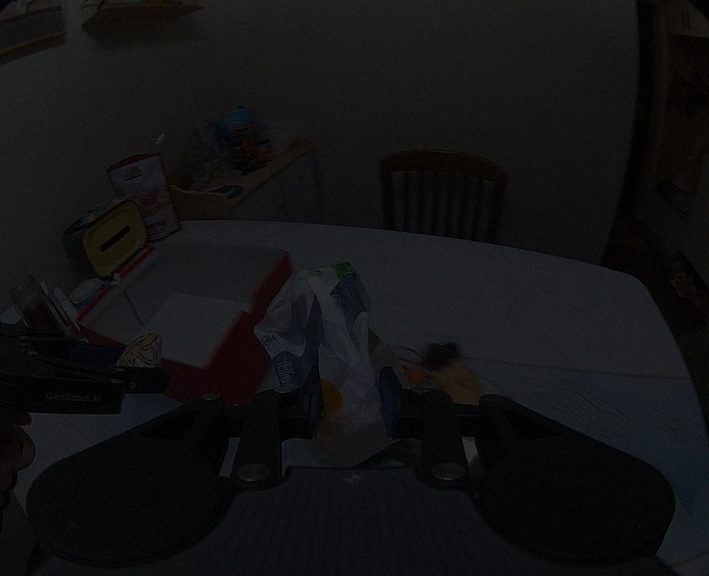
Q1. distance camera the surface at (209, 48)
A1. About 93.4 centimeters.

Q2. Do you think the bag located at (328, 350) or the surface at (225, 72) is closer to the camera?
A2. The bag located at (328, 350).

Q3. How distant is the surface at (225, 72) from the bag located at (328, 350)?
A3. About 142.5 centimeters.

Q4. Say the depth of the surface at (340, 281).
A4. About 16.5 centimeters.

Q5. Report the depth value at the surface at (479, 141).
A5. About 104.7 centimeters.

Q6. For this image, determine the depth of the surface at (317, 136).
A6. About 120.1 centimeters.

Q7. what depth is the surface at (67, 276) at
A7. About 62.3 centimeters.

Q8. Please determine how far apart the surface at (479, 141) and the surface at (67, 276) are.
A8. About 137.0 centimeters.

